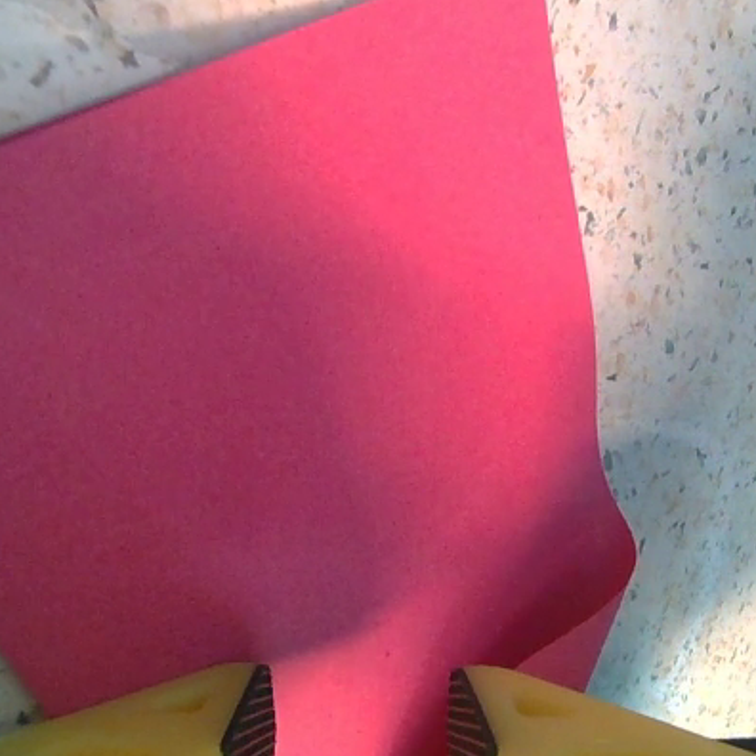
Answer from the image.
What's the range from the camera to the paper at (x=235, y=335)?
Options: 5 inches | 3 inches

3 inches

How much should the hand move up or down, in its own frame, to line up with the paper at (x=235, y=335)?
Options: up: 2 inches | down: 2 inches

up: 2 inches

gripper has to go right for the paper at (x=235, y=335)?
Options: Yes | No

No

